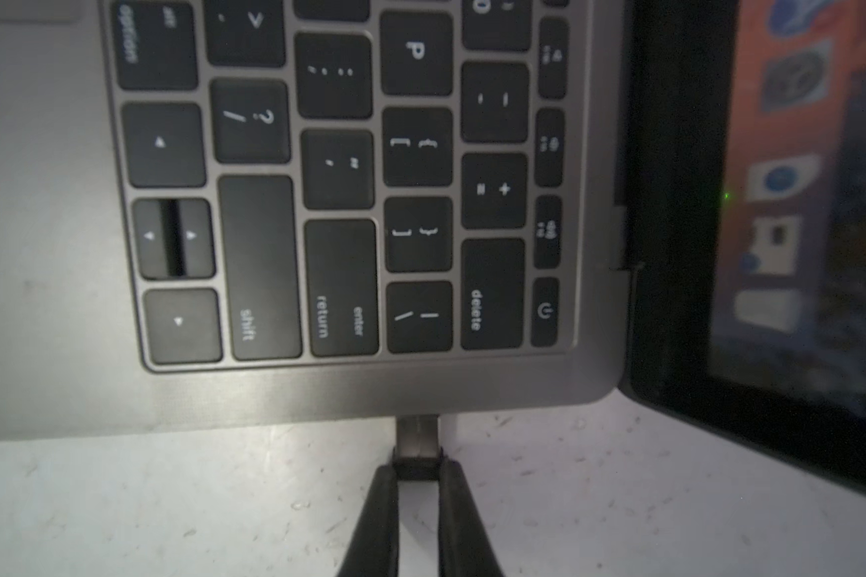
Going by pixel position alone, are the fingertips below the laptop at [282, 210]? Yes.
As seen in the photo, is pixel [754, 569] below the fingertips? Yes.
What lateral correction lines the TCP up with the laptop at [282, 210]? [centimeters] Left: 3.2 centimeters.
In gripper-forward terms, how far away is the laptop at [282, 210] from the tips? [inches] 0.6 inches.
